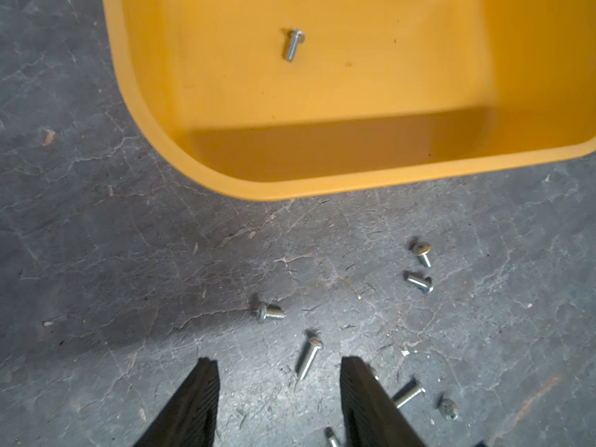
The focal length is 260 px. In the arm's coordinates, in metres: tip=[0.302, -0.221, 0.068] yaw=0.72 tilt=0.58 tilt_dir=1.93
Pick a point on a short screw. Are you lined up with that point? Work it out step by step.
Short screw: at (421, 247)
Going straight down, the gripper lands at: (252, 326)
Error right in the image ≈ 0.111 m
Error up in the image ≈ 0.043 m
Image right, in the arm's axes = (cos(yaw), sin(yaw)) = (cos(0.72), sin(0.72)) = (0.752, 0.659)
Image up, in the arm's axes = (-sin(yaw), cos(yaw)) = (-0.659, 0.752)
Move = error right × image right + error up × image up = 0.111 × (0.752, 0.659) + 0.043 × (-0.659, 0.752) = (0.055, 0.105) m
New position = tip + move = (0.302, -0.221) + (0.055, 0.105) = (0.357, -0.116) m
Length of the move = √(0.055² + 0.105²) = 0.119 m
Lined up (within 0.02 m)? 0.119 ≥ 0.02, so no
